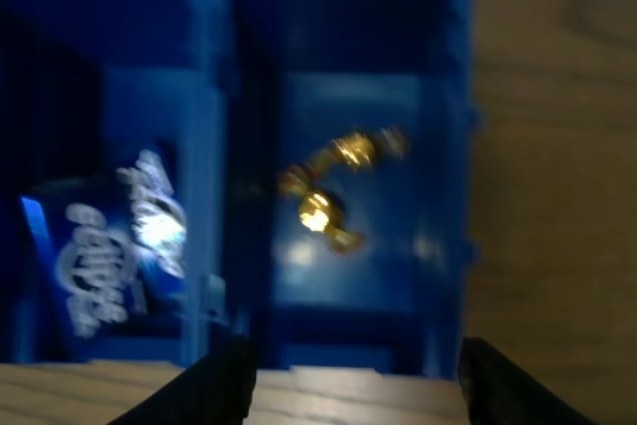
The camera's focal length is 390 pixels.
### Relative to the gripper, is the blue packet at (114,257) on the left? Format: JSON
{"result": true}

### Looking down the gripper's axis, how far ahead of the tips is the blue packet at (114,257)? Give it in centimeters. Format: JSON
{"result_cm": 8.4}

